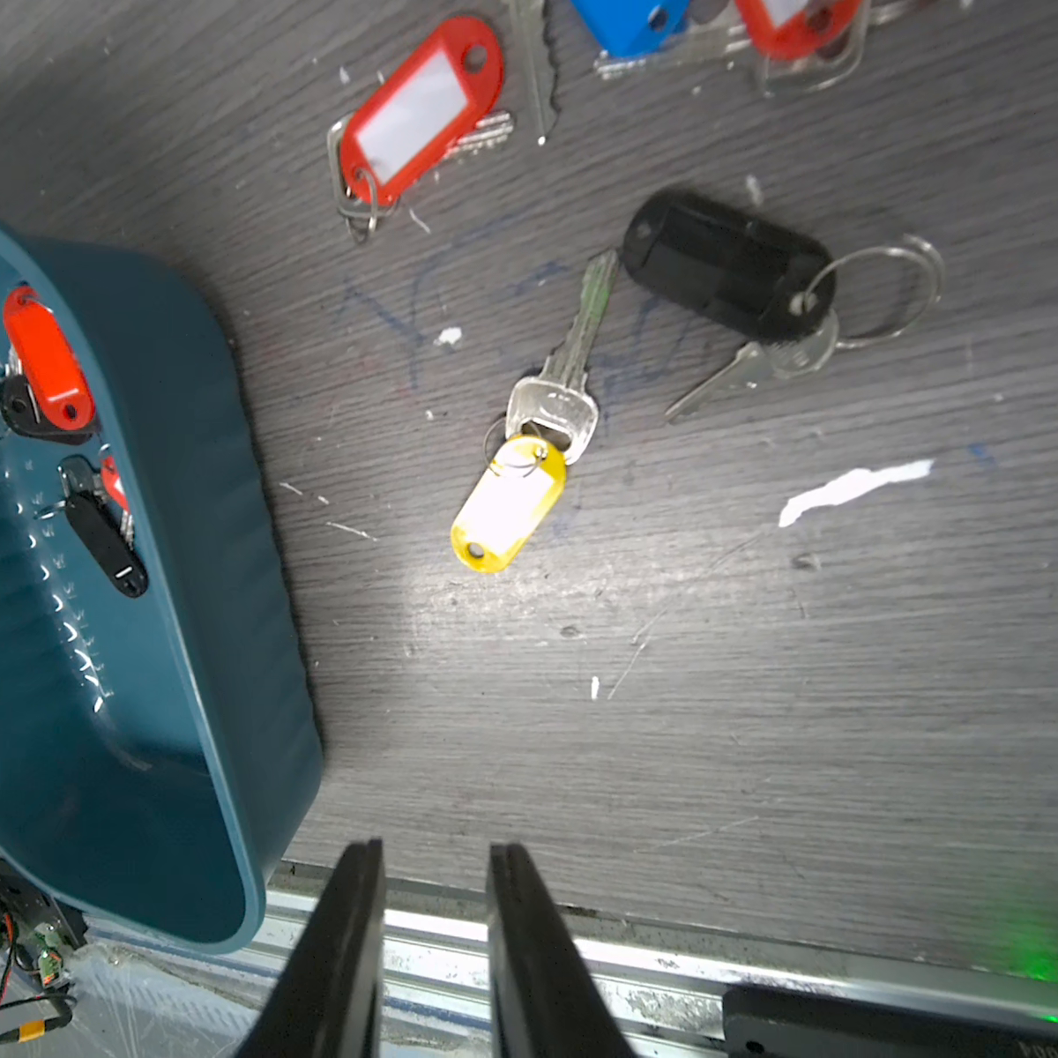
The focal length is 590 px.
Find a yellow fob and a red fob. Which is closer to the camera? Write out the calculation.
Yellow fob: pixel (510, 504), depth ≈ 18.2 cm
Red fob: pixel (417, 112), depth ≈ 15.3 cm
Compare the depths: 15.3 < 18.2
Closer: red fob
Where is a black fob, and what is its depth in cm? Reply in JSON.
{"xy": [721, 266], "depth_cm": 13.8}
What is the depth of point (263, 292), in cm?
19.5
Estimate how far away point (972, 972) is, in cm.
18.5
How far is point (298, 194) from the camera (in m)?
0.18
